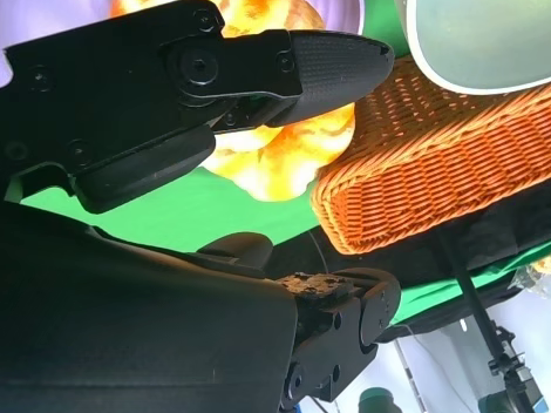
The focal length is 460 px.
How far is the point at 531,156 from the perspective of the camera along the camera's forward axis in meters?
0.416

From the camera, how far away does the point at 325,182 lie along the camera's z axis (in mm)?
285

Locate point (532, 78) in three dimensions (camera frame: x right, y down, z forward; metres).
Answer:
(0.135, -0.067, 0.225)

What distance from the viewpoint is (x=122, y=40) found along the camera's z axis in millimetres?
74

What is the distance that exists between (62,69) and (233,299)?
0.143 ft

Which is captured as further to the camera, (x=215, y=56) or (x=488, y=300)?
(x=488, y=300)

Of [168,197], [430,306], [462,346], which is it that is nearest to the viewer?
[168,197]

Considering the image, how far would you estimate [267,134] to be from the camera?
23.4 centimetres

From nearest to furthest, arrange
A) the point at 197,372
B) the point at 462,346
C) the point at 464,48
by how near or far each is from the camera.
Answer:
1. the point at 197,372
2. the point at 464,48
3. the point at 462,346

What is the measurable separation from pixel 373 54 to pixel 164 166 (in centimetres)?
5.1

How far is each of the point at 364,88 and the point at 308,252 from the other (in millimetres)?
821

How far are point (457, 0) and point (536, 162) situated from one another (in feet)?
0.864

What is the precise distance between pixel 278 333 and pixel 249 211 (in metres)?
0.392

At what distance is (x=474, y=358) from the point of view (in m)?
1.578

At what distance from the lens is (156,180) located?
79 mm

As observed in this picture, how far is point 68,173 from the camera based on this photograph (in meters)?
0.070

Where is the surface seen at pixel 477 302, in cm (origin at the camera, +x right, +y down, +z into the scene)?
(35.9, 17.0, 79.5)

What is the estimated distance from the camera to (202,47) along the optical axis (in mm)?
75

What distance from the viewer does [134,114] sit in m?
0.073

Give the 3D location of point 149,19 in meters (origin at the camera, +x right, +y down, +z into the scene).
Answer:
(-0.021, -0.031, 0.076)

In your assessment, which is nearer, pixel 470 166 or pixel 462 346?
pixel 470 166

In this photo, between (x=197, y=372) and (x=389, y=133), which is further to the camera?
(x=389, y=133)

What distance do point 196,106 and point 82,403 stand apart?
46 millimetres
